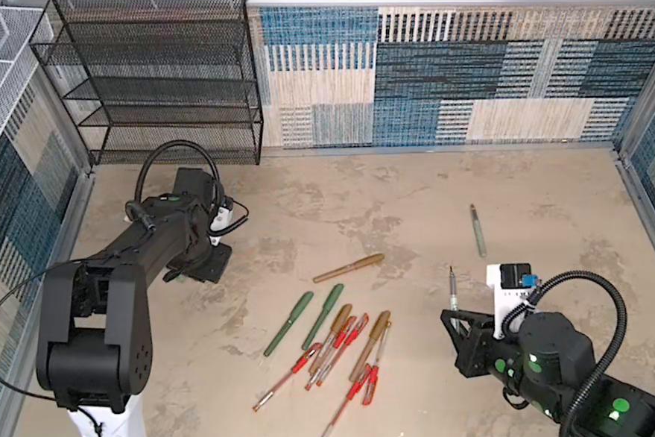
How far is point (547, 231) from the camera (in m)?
1.092
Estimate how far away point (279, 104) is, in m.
1.178
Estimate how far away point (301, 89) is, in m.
1.149
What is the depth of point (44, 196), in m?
1.107
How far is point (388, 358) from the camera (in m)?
0.934
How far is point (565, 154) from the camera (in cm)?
123.3
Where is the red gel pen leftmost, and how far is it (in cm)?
(298, 366), 92.2 cm
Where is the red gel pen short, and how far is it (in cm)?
(374, 379), 90.6 cm
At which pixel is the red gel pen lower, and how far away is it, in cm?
(358, 382), 90.4 cm
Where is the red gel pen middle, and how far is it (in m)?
(342, 349), 0.940 m
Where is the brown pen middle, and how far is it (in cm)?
(337, 324), 95.8 cm
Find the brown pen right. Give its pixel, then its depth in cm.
(375, 335), 95.1 cm
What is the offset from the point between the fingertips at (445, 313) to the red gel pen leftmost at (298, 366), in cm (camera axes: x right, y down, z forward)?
-21.4, 11.3, 13.9
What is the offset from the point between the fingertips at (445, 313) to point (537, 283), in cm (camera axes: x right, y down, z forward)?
8.6, -5.7, -11.5
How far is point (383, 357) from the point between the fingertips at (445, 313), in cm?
19.5
